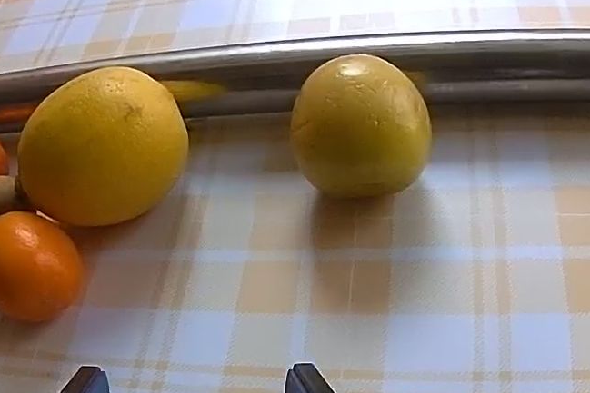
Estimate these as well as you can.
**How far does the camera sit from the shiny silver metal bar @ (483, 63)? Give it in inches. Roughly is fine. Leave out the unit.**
9

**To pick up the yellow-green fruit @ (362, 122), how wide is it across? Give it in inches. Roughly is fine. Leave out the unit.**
2

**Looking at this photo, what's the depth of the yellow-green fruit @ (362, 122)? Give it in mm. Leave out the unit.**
201

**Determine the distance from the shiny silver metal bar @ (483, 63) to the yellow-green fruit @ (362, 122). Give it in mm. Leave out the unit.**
62

